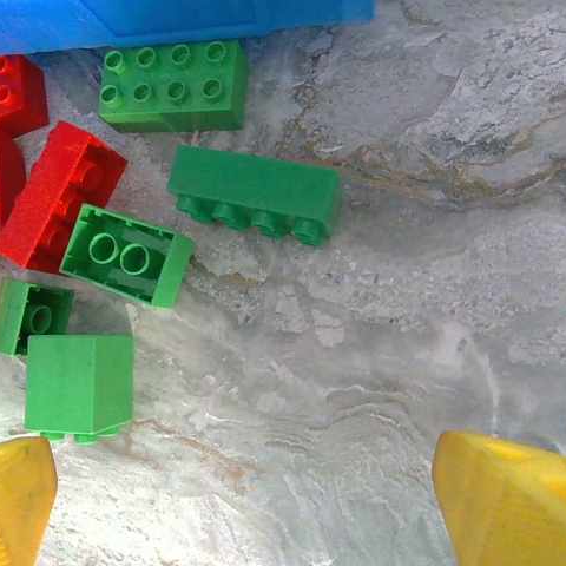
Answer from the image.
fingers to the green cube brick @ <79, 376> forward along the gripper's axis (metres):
0.08
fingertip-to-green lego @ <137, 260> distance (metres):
0.12
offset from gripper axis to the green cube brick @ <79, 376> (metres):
0.06 left / 0.04 down
